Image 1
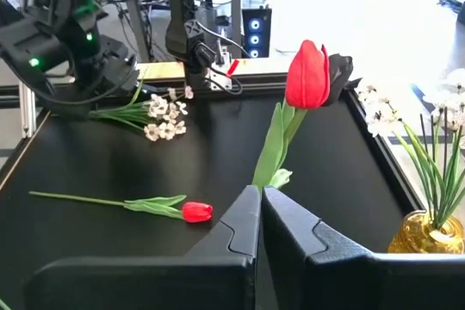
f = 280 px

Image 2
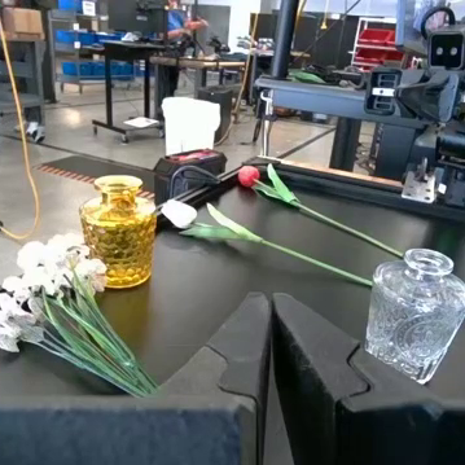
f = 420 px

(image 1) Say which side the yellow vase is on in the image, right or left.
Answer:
right
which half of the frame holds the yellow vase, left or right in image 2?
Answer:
left
